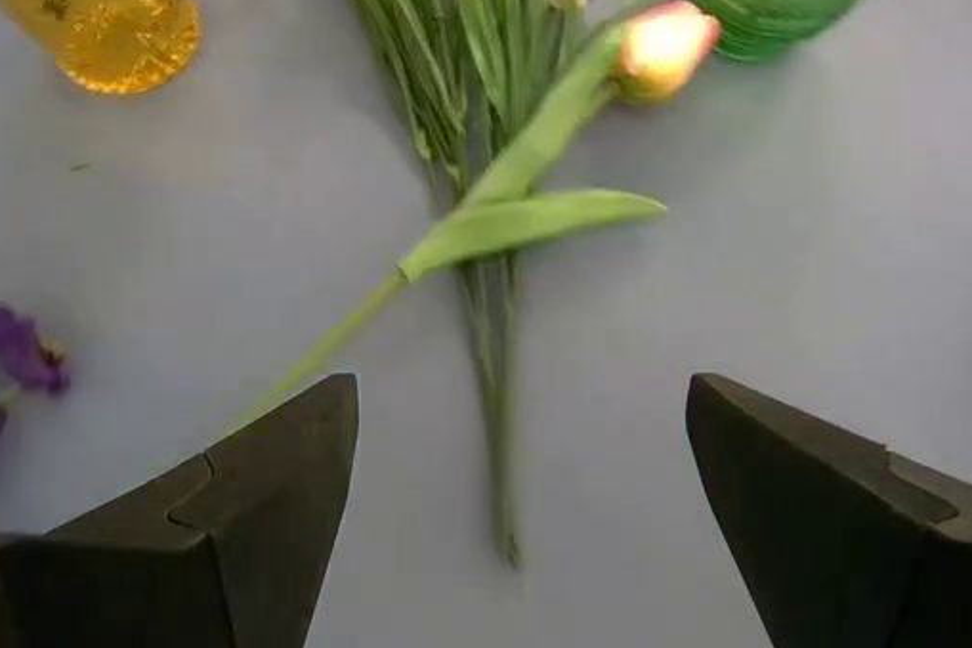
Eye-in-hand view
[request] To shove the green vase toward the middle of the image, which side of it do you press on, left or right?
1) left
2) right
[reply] 2
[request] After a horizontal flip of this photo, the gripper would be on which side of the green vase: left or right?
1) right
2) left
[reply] 1
